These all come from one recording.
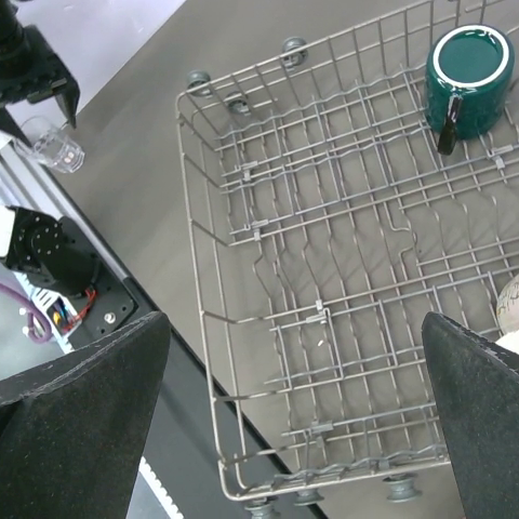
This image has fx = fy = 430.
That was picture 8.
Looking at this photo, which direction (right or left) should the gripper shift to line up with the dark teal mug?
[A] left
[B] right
[B] right
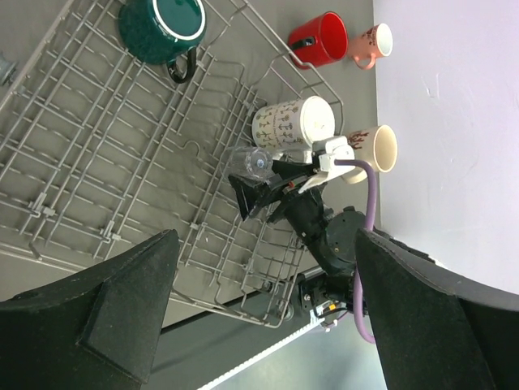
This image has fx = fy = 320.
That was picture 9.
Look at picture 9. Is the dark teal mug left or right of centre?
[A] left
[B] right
[A] left
